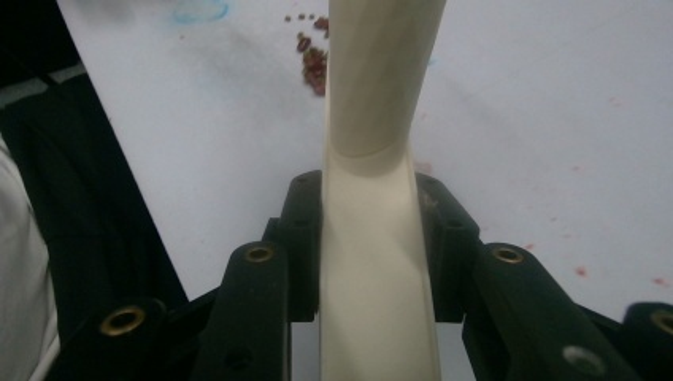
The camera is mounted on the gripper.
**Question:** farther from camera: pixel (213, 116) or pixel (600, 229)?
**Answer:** Pixel (213, 116)

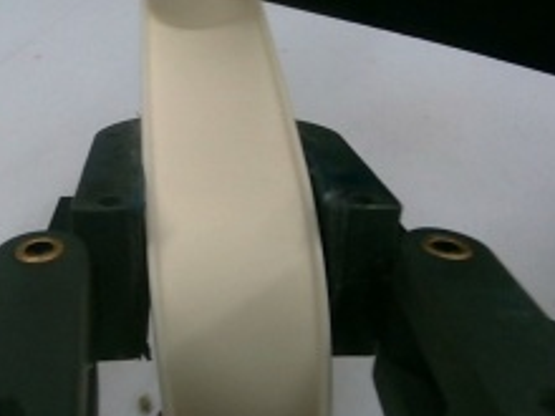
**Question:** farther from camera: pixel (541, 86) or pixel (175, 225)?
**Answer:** Pixel (541, 86)

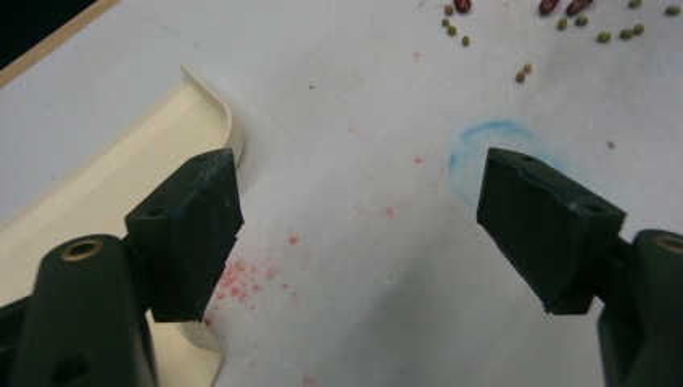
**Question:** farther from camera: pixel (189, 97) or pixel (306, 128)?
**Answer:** Pixel (189, 97)

